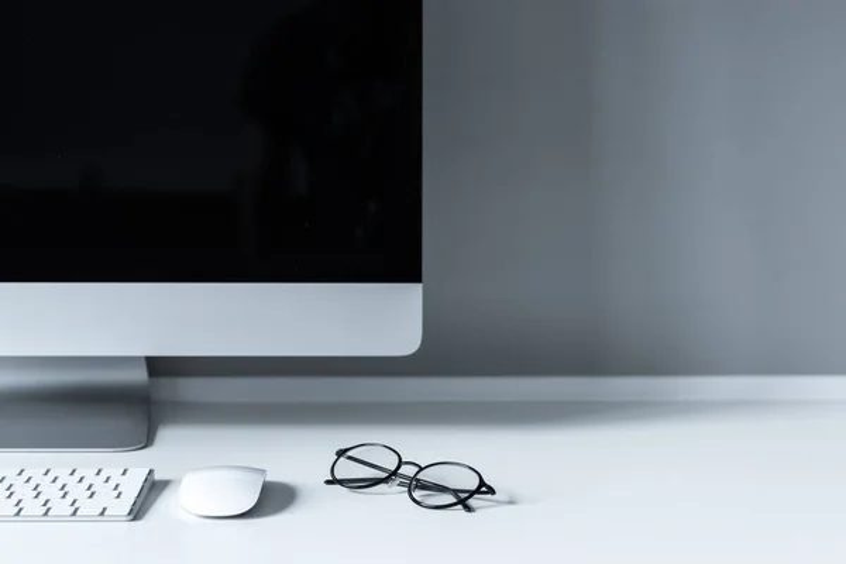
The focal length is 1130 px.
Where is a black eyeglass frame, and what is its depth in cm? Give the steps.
Position in the image: (409, 478)
Opposite edges: (332, 464), (495, 494)
Size in the image = sqrt((495 - 332)^2 + (494 - 464)^2) = 166 px
Real size: about 13.4 cm
Depth = focal length * real size / size in the image = 1130 * 13.4 / 166 = 91.2 cm
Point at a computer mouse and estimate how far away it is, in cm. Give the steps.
Position in the image: (220, 491)
Opposite edges: (179, 497), (262, 484)
Size in the image = sqrt((262 - 179)^2 + (497 - 484)^2) = 84 px
Real size: about 6.3 cm
Depth = focal length * real size / size in the image = 1130 * 6.3 / 84 = 84.8 cm
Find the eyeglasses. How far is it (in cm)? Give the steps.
Position in the image: (418, 484)
Opposite edges: (333, 463), (495, 494)
Size in the image = sqrt((495 - 333)^2 + (494 - 463)^2) = 165 px
Real size: about 13.4 cm
Depth = focal length * real size / size in the image = 1130 * 13.4 / 165 = 91.8 cm
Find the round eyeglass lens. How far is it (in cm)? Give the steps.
Position in the image: (444, 485)
Opposite edges: (411, 491), (480, 478)
Size in the image = sqrt((480 - 411)^2 + (491 - 478)^2) = 70 px
Real size: about 5.6 cm
Depth = focal length * real size / size in the image = 1130 * 5.6 / 70 = 90.4 cm
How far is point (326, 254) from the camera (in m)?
0.988
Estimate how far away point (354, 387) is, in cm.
115.6
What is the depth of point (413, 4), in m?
0.979
